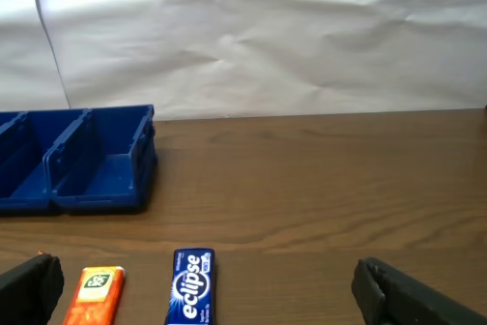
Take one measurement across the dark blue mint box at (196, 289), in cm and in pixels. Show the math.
Real span ≈ 3.5 cm
Edges: (171, 289), (214, 289)
Span in the image = 214 - 171 = 43 px
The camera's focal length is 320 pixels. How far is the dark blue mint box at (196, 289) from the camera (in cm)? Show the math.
Depth = focal length * real span / span in the image = 320 * 3.5 / 43 = 26.0 cm
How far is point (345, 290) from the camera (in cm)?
27.9
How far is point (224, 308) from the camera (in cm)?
27.1
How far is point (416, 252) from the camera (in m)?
0.311
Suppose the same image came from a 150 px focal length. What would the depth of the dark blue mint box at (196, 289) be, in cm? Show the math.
Depth = focal length * real span / span in the image = 150 * 3.5 / 43 = 12.2 cm
